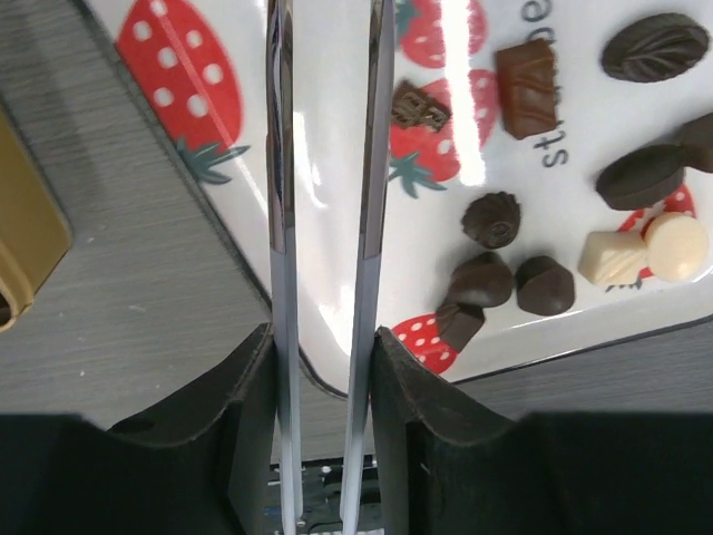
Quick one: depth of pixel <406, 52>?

around 20 cm

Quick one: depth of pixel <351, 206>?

around 24 cm

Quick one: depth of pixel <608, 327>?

around 29 cm

